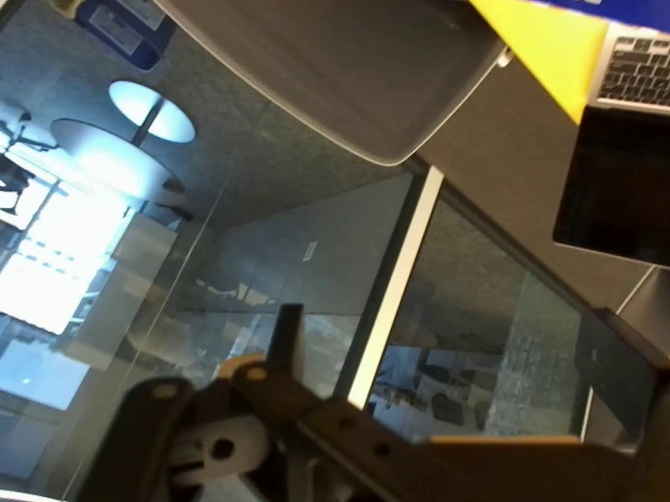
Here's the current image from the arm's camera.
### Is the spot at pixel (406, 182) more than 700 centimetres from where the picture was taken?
no

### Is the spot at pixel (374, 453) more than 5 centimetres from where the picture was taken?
yes

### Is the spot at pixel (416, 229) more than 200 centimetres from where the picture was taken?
yes

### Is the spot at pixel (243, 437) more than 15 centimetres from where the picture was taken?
no

